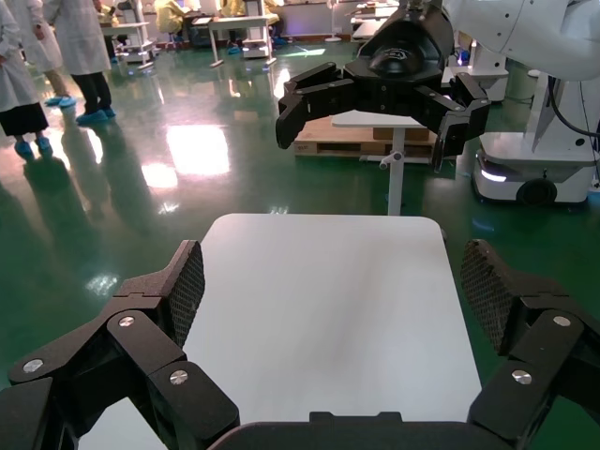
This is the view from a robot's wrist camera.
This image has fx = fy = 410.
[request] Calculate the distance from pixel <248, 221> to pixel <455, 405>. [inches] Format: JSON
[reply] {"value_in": 23.9}
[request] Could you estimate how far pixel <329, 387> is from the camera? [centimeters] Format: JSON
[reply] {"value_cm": 62.2}
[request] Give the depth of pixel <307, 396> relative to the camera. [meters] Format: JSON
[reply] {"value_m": 0.610}
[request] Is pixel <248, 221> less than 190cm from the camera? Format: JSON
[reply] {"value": true}
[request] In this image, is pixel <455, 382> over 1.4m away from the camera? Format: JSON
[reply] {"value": false}
